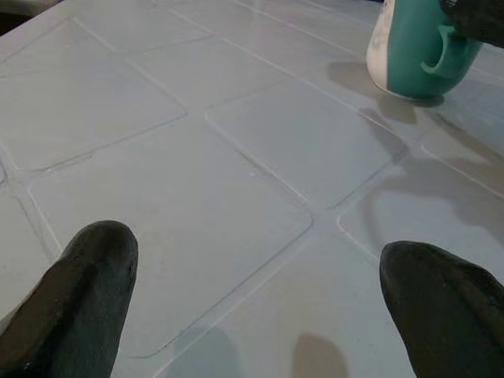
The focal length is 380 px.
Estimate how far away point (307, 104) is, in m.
0.265
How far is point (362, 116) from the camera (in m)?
0.261
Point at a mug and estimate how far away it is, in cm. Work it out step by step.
Location: (419, 56)
Endpoints: (373, 32), (469, 65)
Apparent size = sqrt((469 - 373)**2 + (65 - 32)**2) = 102 px
True size ~ 7.8 cm
Depth = focal length * true size / apparent size = 380 * 7.8 / 102 = 29.1 cm
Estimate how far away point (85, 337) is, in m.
0.067
